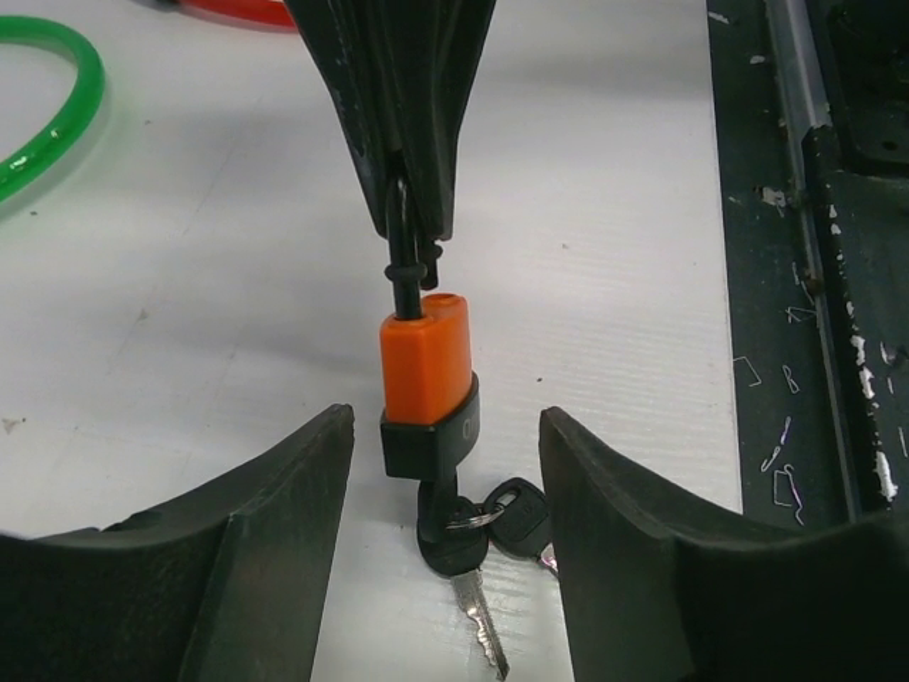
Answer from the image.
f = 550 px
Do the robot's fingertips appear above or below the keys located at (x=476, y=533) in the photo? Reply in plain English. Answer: In the photo, the robot's fingertips are above the keys located at (x=476, y=533).
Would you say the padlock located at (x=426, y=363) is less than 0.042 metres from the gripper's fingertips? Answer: Yes.
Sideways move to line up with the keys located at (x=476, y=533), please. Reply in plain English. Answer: From here, 0.009 metres right.
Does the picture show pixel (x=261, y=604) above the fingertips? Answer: No.
